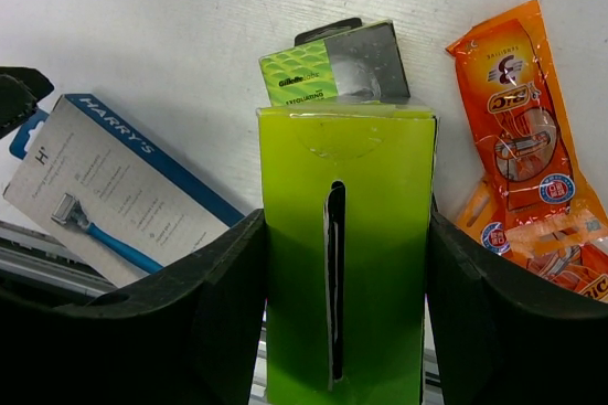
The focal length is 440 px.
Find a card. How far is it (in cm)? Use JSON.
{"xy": [107, 187], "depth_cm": 35.6}
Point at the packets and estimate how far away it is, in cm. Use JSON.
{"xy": [526, 132], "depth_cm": 33.0}
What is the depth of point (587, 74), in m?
0.33
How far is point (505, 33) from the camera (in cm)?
31.9
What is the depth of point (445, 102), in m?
0.35
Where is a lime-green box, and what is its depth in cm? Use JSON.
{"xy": [341, 259], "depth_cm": 12.2}
